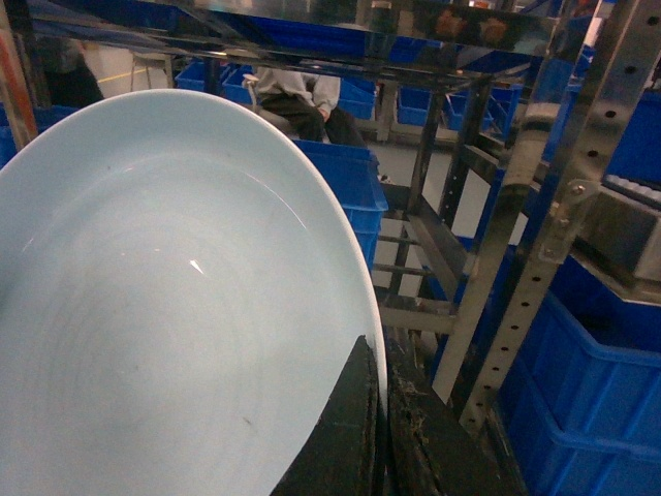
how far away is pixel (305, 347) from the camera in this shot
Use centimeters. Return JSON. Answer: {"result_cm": 11.3}
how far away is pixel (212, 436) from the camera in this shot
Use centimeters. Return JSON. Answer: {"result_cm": 11.7}
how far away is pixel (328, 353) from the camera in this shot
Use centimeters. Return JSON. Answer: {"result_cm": 10.8}
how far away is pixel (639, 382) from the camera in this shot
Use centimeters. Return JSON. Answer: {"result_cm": 62.7}
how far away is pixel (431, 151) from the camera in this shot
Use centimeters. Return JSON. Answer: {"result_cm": 118.2}
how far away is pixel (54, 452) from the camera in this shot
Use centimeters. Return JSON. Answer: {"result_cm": 12.9}
